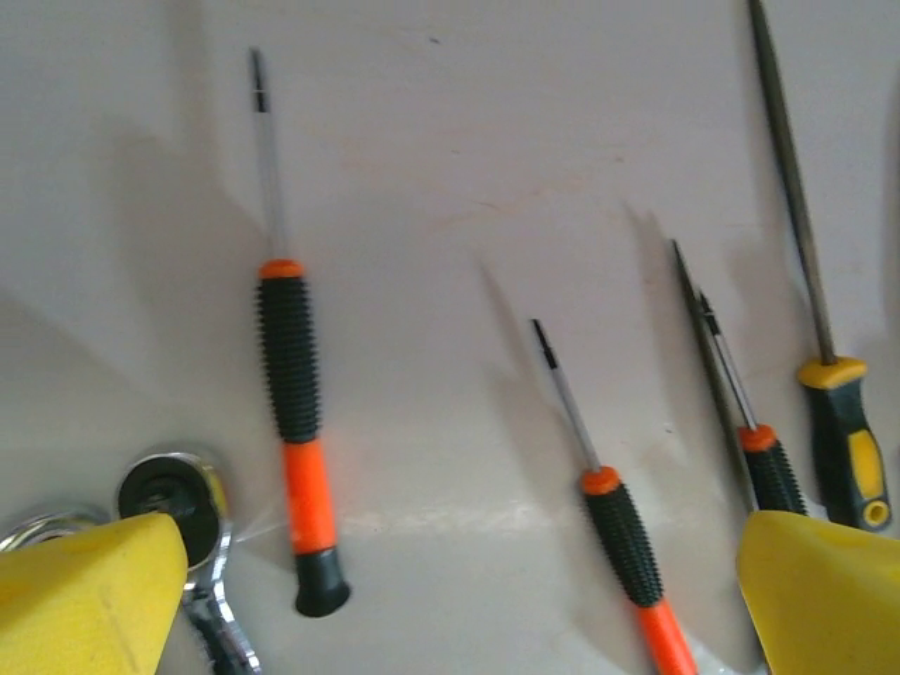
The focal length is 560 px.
[request] Quick sanity check: is the thin metal rod at 767,66 closer than 28 centimetres to the end effector tips? (yes/no)
[reply] Yes.
[request] Quick sanity check: is the thin screwdriver at 620,530 closer than 20 centimetres to the end effector tips? (yes/no)
[reply] Yes.
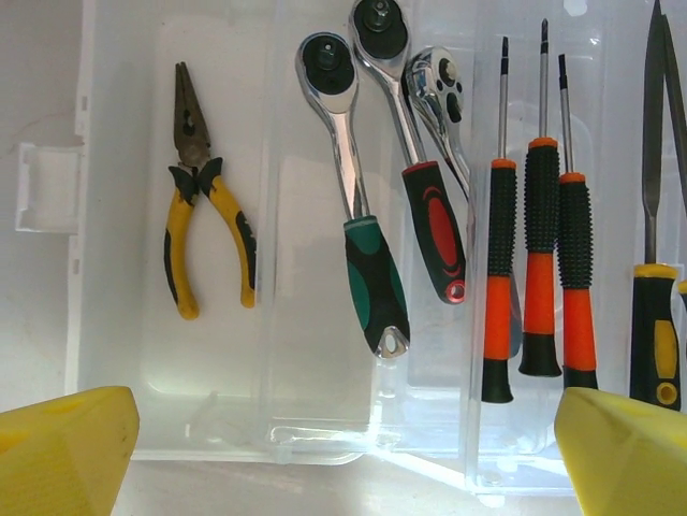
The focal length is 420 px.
[request] Quick sanity check: is the black-and-orange-handled screwdriver at 542,163 closer than 5 centimetres to the end effector tips? (yes/no)
[reply] No.
[request] Quick sanity check: is the yellow pliers closer than 50 centimetres to the end effector tips? (yes/no)
[reply] Yes.
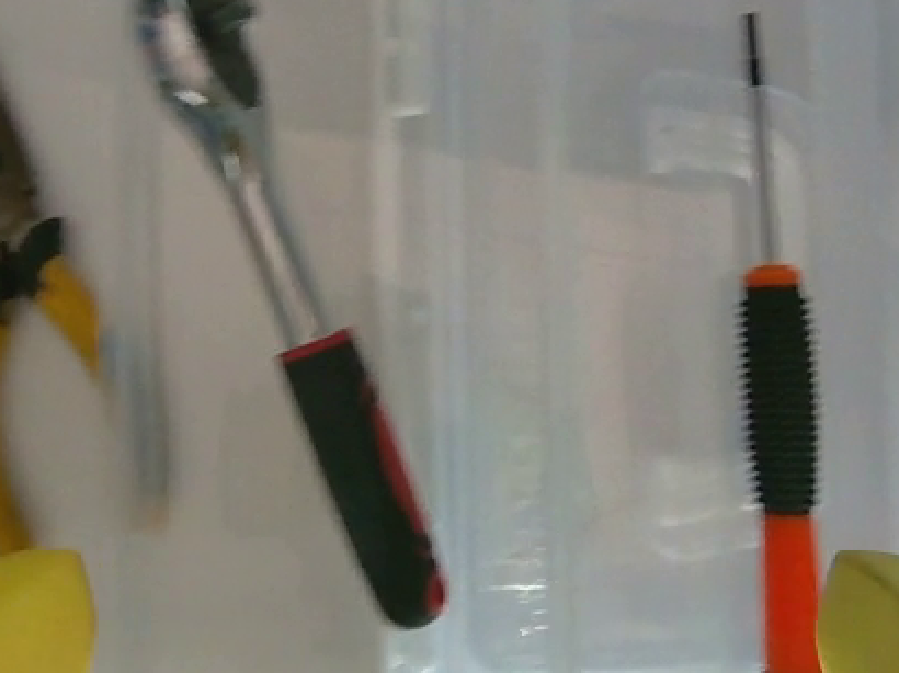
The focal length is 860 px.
[request] Quick sanity check: is the yellow-handled pliers closer than 32 centimetres to the end effector tips? (yes/no)
[reply] Yes.
[request] Quick sanity check: is the red-and-black handle at 334,391 closer than 5 centimetres to the end effector tips? (yes/no)
[reply] No.
